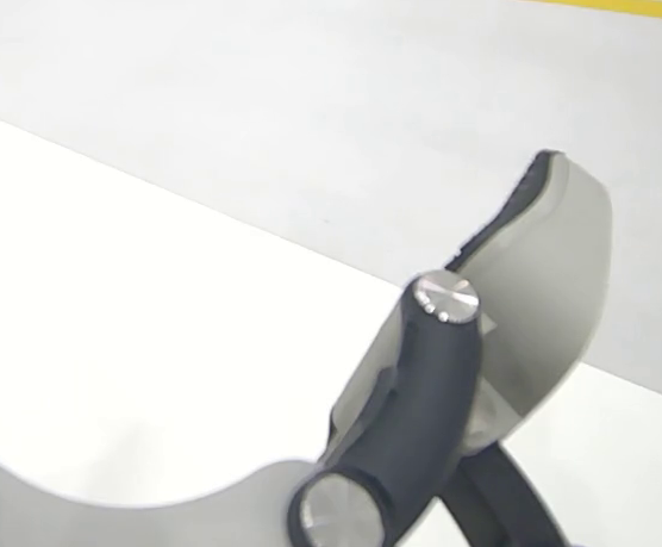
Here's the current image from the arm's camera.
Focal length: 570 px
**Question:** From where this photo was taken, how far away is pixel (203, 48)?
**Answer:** 161.7 cm

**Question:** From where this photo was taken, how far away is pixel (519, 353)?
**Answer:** 9.2 cm

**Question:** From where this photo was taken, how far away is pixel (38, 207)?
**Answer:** 46.1 cm

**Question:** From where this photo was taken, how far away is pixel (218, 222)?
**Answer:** 45.6 cm

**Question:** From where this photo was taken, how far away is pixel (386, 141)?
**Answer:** 138.7 cm

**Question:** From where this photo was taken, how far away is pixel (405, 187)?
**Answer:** 130.2 cm

